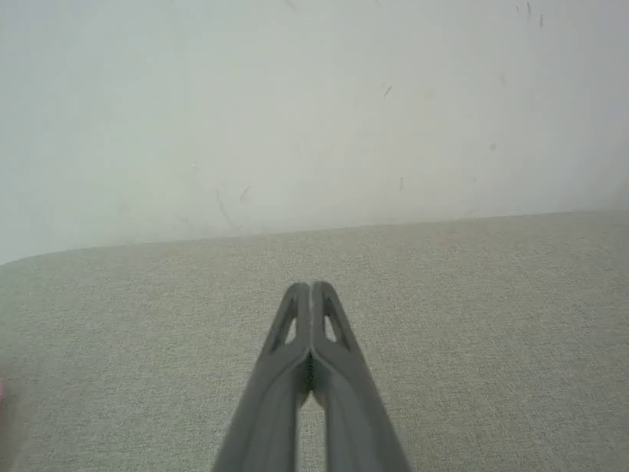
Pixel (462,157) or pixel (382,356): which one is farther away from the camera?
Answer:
pixel (462,157)
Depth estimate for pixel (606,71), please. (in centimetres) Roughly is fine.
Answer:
about 47 cm
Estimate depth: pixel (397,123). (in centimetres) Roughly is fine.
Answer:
about 50 cm
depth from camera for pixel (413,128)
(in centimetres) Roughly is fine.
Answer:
about 50 cm
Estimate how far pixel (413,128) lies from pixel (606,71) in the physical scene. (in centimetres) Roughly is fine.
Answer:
about 26 cm
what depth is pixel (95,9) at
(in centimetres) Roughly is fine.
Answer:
about 42 cm
